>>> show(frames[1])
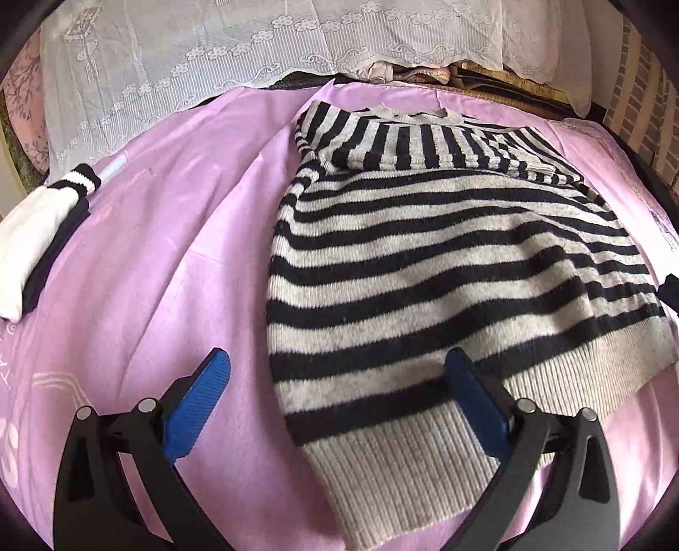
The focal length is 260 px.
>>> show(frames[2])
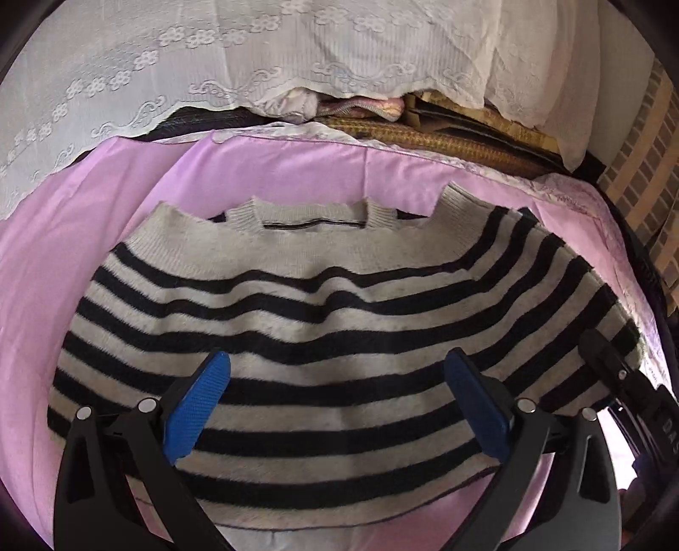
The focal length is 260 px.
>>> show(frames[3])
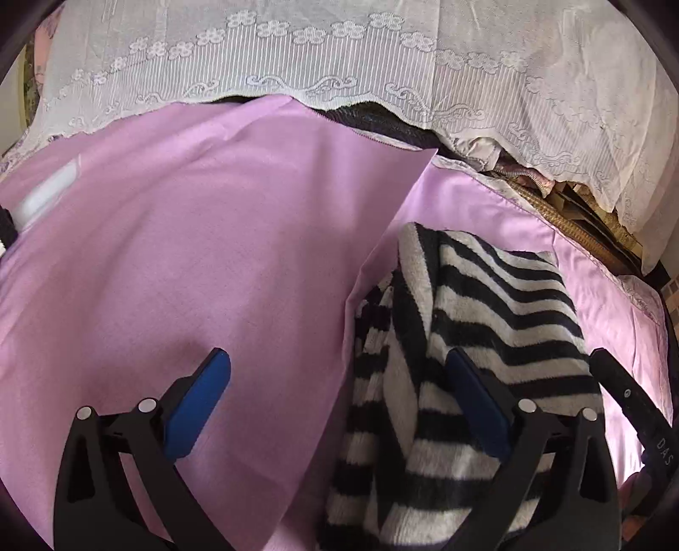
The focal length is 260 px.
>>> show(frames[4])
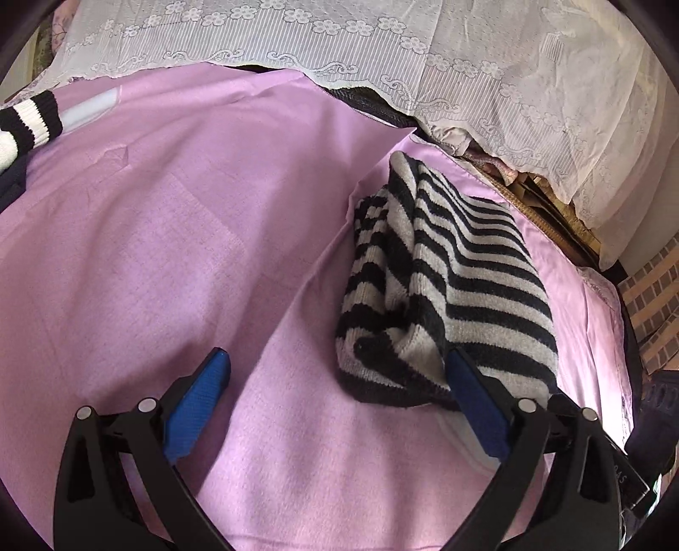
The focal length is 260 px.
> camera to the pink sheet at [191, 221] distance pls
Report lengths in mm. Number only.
136
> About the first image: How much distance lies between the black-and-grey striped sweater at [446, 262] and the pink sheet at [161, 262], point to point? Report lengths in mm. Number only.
190
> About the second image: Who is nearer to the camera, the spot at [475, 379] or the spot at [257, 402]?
spot at [475, 379]
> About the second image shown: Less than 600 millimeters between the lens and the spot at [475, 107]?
yes
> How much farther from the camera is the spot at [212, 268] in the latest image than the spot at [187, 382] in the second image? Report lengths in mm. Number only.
52
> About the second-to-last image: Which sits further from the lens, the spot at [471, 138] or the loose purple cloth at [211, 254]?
spot at [471, 138]
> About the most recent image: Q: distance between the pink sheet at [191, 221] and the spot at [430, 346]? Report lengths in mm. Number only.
146
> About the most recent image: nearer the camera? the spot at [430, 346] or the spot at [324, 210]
spot at [430, 346]
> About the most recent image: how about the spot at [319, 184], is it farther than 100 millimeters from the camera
yes
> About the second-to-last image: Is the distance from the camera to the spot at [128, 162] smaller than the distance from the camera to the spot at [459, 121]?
yes
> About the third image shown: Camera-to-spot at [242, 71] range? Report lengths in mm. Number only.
306
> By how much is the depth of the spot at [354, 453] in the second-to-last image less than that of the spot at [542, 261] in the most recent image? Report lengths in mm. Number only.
257
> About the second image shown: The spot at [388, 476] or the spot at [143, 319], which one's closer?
spot at [388, 476]
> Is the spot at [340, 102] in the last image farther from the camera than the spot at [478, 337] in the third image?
yes
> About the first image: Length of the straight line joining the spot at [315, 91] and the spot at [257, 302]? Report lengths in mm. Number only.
515
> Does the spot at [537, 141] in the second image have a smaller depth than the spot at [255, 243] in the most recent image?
no
